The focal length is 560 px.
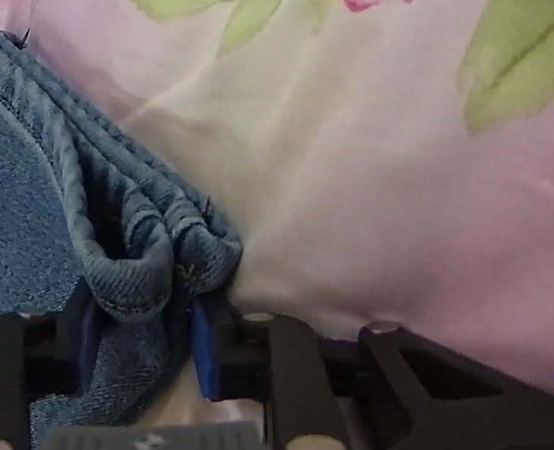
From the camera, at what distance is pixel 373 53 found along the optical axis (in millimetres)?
108

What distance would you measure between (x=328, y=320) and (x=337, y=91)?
0.156ft

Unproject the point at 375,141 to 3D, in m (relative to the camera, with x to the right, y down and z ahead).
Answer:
(0.019, -0.015, 0.106)

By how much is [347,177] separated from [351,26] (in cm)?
3.2

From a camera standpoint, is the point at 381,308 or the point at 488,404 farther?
the point at 381,308

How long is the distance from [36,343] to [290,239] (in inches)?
2.18

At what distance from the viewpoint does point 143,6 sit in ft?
0.521

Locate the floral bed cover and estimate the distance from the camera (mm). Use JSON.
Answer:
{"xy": [310, 138], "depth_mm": 117}

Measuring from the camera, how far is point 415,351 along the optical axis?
90mm

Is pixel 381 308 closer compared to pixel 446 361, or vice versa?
pixel 446 361

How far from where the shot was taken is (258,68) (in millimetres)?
131

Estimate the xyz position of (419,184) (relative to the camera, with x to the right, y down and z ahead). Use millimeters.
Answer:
(26, -7, 100)

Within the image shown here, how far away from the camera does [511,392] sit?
0.073 metres

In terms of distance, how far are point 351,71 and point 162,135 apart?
0.054 metres

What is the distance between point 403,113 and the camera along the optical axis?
0.102m

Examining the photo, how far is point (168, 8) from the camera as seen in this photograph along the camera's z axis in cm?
15.3

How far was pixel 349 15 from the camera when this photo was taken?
113 millimetres
